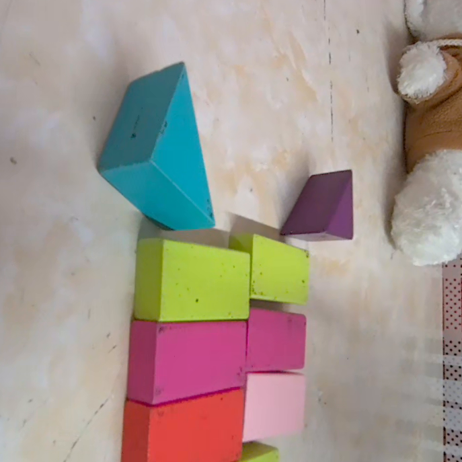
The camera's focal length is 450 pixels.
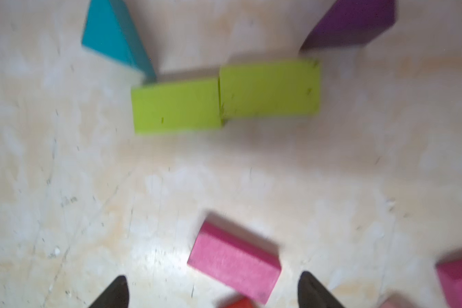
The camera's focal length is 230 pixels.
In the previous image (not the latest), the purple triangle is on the right.
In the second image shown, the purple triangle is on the right.
